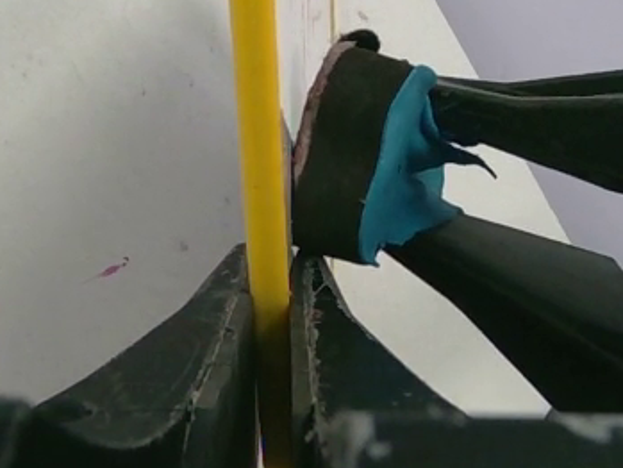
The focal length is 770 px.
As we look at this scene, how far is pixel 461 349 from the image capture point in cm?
48.5

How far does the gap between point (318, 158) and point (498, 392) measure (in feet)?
1.32

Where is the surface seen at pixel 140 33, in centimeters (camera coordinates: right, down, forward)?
(-8.5, -9.9, 37.5)

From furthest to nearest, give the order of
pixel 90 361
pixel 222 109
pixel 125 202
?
pixel 222 109 > pixel 125 202 > pixel 90 361

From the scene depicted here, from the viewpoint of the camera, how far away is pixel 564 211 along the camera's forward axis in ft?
2.49

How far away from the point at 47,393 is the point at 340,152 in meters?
0.17

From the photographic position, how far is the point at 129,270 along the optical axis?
0.31 m

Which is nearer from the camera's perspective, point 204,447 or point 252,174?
point 204,447

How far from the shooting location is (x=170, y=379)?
84 mm

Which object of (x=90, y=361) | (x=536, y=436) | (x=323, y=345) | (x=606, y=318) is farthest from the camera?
(x=90, y=361)

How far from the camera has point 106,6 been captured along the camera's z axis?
1.189 feet

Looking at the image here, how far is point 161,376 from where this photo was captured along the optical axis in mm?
85

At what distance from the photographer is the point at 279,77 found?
10.1cm

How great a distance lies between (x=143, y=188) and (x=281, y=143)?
0.778 ft

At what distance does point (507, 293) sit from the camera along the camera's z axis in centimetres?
13.5

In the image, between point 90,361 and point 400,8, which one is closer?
point 90,361

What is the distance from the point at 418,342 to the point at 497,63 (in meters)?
0.41

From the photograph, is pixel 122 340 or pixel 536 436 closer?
pixel 536 436

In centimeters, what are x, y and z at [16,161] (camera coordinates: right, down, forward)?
(-11.0, -2.7, 28.7)

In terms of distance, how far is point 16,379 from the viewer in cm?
25.3

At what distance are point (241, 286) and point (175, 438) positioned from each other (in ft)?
0.18

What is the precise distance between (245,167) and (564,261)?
80 mm

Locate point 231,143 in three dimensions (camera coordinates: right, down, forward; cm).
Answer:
(-4.1, -4.6, 39.4)
